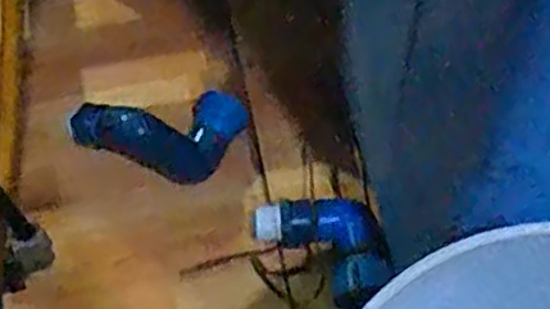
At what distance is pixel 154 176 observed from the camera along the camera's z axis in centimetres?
80.5

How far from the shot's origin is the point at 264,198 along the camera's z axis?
2.608 feet

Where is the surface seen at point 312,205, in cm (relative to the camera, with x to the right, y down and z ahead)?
(3.4, 4.7, 75.3)

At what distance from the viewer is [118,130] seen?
78.8cm

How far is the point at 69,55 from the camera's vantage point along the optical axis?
87.4 cm

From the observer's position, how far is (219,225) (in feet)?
2.57

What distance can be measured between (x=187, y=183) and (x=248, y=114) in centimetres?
9.0

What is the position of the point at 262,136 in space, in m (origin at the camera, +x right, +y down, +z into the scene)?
(-0.012, -0.017, 0.814)

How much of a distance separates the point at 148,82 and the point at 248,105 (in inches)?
4.28

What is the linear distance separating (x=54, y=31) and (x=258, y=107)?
0.23 meters

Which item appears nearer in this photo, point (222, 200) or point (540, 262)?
point (540, 262)

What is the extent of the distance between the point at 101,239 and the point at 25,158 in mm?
109

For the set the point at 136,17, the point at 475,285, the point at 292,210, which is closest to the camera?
the point at 475,285

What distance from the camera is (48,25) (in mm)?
878

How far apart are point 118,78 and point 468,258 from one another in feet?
1.71

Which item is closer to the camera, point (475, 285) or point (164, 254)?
point (475, 285)

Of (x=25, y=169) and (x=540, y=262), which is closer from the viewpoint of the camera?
(x=540, y=262)

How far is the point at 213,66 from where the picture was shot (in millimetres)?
857

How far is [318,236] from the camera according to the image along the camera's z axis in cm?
75.4

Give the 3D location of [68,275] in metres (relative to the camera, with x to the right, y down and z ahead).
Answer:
(-0.195, 0.114, 0.785)

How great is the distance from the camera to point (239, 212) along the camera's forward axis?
78.6 centimetres

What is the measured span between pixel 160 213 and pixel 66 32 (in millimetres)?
230

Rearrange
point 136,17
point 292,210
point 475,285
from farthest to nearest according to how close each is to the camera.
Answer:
point 136,17 > point 292,210 > point 475,285
